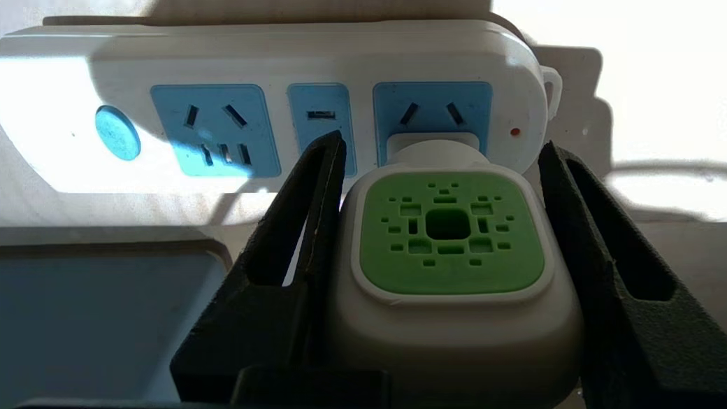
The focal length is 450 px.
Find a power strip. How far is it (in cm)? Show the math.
Location: (143, 108)
Opposite edges: (268, 25), (270, 191)
Size in pixels = sqrt((270 - 268)^2 + (191 - 25)^2) = 166 px
Real size ≈ 6.1 cm
Distance from the camera = focal length * real size / size in pixels = 450 * 6.1 / 166 = 16.5 cm
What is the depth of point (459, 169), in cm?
10.1
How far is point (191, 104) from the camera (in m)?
0.154
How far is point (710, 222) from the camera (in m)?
0.225
